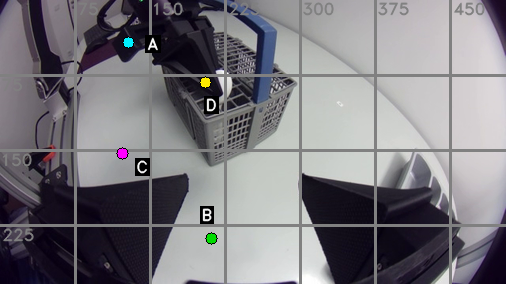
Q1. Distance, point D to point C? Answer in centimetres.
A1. 22.2

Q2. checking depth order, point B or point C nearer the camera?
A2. point B

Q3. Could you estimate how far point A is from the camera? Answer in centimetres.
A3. 11.9

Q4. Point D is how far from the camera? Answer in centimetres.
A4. 18.8

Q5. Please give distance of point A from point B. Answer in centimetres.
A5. 25.3

